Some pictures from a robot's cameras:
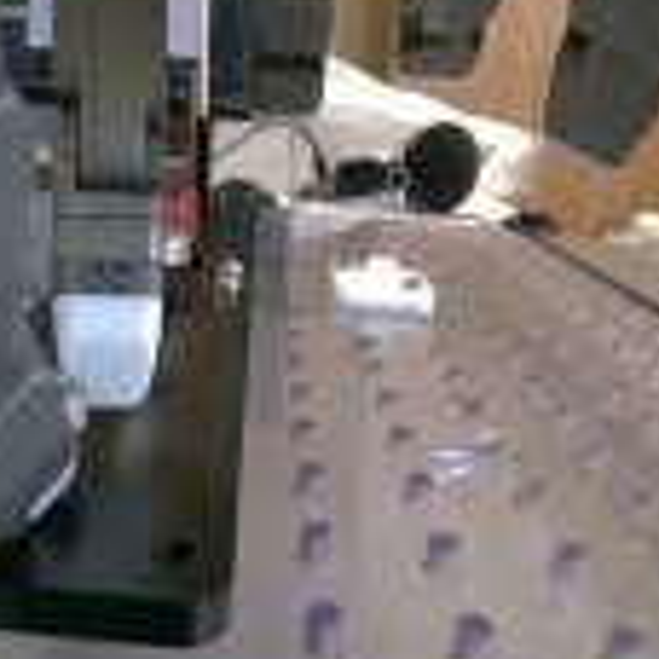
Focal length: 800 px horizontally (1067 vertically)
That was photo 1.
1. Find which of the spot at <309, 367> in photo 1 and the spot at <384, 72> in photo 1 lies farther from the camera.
the spot at <384, 72> in photo 1
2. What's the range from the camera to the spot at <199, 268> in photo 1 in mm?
315 millimeters
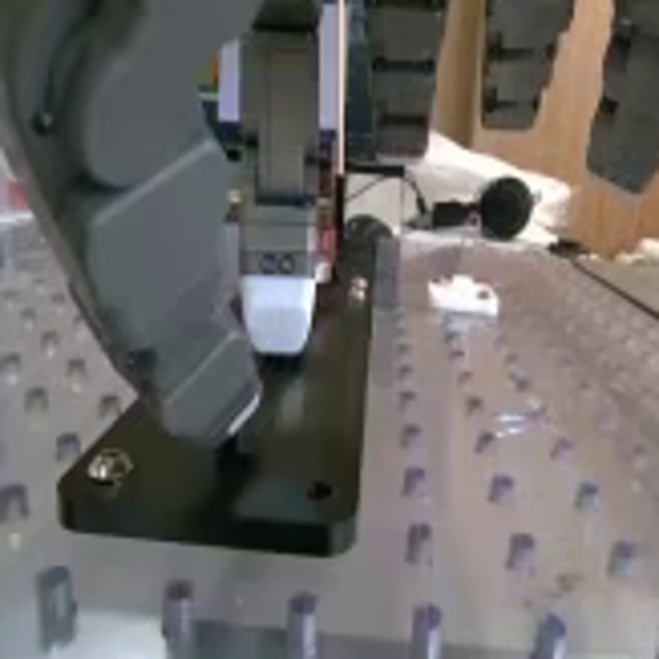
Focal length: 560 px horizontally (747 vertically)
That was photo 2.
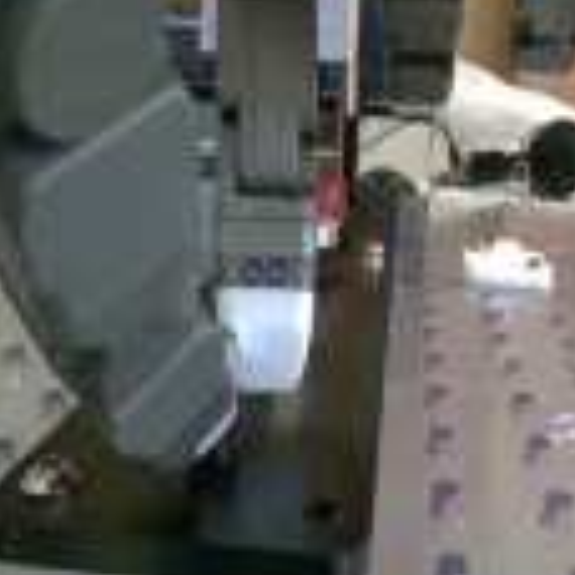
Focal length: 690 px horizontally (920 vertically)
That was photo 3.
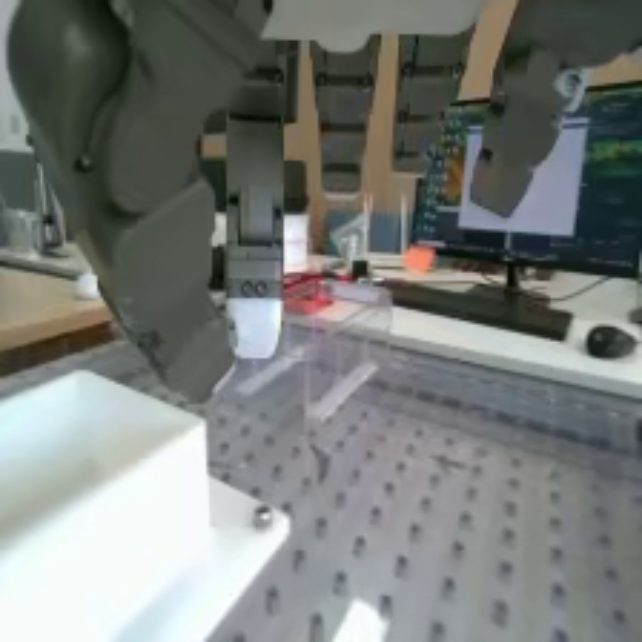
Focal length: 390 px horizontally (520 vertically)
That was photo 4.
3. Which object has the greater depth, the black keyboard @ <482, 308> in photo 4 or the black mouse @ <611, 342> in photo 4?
the black keyboard
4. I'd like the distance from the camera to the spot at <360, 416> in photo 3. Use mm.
161 millimeters
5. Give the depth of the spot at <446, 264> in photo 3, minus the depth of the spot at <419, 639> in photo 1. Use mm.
208 millimeters
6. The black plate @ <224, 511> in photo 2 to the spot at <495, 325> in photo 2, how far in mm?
207 millimeters
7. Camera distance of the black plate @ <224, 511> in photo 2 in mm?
126 millimeters
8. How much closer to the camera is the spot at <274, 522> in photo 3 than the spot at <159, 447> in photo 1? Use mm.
37 millimeters
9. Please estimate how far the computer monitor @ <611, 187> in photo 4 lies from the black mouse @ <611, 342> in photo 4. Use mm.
349 millimeters
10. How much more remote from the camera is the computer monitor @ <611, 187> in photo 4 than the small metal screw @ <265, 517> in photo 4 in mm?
676 millimeters
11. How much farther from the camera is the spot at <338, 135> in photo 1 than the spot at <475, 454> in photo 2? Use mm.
1078 millimeters
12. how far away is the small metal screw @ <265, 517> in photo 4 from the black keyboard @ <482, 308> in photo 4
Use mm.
821 millimeters
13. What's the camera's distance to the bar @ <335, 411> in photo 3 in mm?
155 millimeters
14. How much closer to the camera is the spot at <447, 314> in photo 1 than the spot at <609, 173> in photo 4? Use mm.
567 millimeters
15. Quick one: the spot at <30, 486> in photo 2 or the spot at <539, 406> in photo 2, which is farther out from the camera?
the spot at <539, 406> in photo 2
